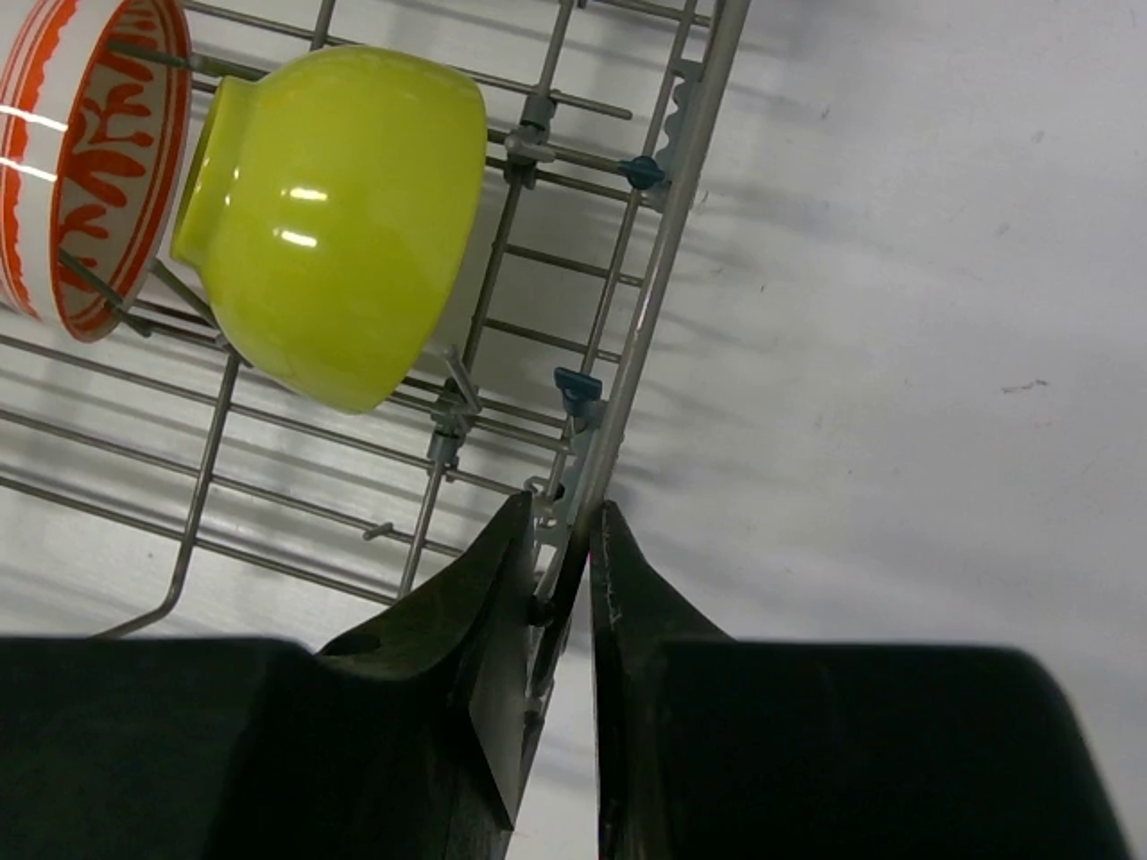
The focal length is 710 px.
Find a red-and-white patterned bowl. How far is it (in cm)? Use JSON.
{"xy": [113, 117], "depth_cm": 24.9}
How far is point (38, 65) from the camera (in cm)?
17.4
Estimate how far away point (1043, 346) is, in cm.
27.8
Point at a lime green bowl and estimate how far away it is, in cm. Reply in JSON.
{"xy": [325, 223], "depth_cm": 17.4}
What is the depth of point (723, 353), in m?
0.286
